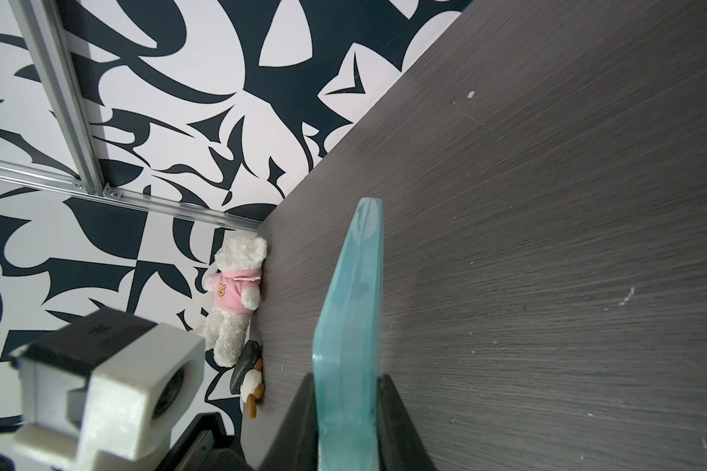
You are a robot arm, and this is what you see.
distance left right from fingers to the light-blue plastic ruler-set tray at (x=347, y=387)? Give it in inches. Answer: Maybe 0.1 in left.
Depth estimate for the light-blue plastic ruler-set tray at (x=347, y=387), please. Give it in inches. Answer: 2.8 in, roughly.
